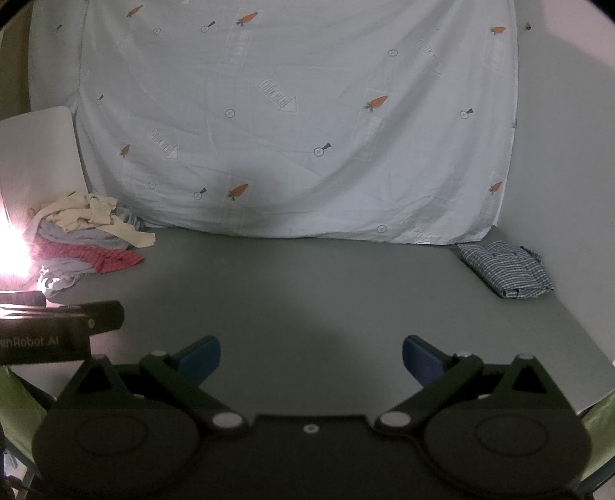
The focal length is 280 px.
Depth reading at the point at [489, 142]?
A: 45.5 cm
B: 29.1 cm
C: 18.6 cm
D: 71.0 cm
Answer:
D
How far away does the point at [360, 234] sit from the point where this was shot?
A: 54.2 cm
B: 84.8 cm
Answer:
B
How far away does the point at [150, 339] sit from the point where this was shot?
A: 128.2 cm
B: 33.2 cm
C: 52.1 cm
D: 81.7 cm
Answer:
C
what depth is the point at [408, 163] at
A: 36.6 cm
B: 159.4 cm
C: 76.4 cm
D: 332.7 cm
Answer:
C
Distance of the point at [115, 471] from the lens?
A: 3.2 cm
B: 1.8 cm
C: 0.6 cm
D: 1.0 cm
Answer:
A
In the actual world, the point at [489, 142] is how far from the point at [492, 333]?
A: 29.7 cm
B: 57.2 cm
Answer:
B
